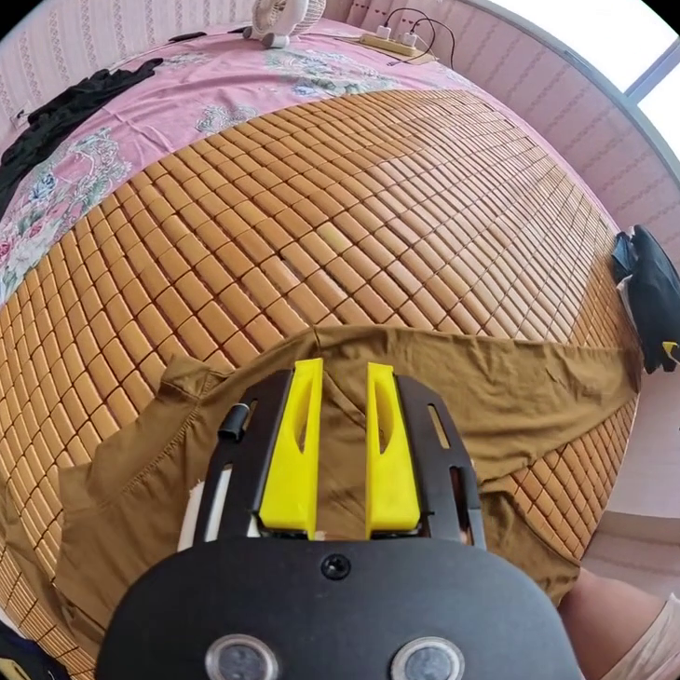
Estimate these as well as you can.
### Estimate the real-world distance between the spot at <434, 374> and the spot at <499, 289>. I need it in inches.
7.2 inches

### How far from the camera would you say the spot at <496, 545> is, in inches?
9.0 inches

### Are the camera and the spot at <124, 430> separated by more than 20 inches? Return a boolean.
false

